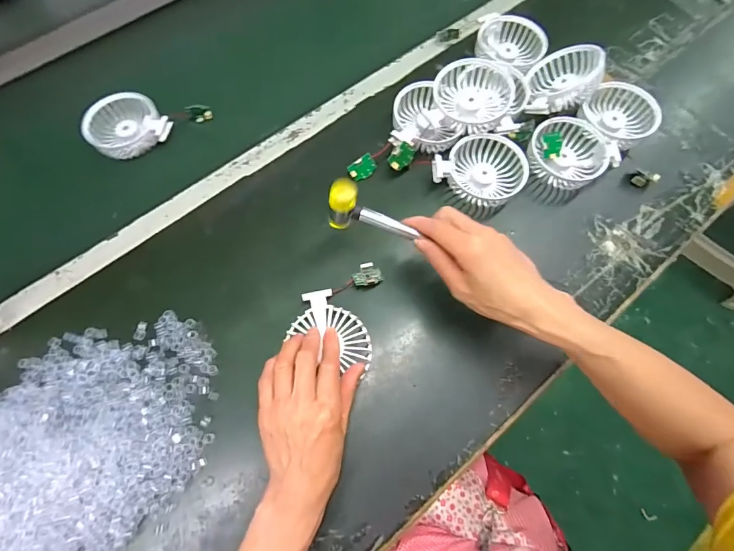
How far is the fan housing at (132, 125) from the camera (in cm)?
51.5
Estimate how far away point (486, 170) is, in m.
0.448
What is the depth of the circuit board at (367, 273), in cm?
41.6
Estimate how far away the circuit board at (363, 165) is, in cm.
46.5
